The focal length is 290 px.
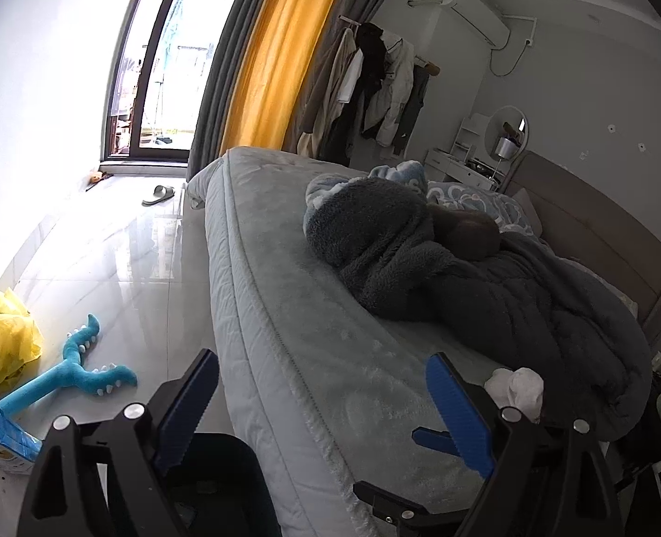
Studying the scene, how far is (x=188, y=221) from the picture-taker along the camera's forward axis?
1307 millimetres

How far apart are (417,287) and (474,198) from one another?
0.739 meters

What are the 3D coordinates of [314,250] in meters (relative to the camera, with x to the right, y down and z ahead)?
(-0.028, -0.031, 0.497)

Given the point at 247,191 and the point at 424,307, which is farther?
the point at 247,191

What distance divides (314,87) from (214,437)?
1.754m

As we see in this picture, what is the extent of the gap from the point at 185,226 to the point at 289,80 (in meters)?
1.153

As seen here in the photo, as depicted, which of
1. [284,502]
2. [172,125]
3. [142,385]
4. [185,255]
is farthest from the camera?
[172,125]

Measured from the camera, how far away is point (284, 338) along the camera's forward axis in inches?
13.26

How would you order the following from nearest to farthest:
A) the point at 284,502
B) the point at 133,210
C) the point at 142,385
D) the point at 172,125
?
the point at 284,502 < the point at 142,385 < the point at 133,210 < the point at 172,125

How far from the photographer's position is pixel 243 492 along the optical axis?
0.425 metres

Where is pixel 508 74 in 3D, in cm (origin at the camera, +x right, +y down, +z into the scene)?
(166.6, -180.8, 180.8)

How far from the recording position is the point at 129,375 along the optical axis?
56.6 centimetres

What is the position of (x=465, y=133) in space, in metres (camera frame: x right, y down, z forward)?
(1.294, -1.289, 2.286)

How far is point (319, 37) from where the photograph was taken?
56.31 inches

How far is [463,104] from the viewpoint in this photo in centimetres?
218.3

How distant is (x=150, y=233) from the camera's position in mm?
1121

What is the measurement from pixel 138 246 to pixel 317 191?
0.901 meters

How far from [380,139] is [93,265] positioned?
198.2 cm

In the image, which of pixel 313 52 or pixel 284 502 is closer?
pixel 284 502

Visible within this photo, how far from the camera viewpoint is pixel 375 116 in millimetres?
1866

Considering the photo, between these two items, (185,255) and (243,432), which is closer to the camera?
(243,432)

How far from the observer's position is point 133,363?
0.620 metres

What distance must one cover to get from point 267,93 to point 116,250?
1284 mm
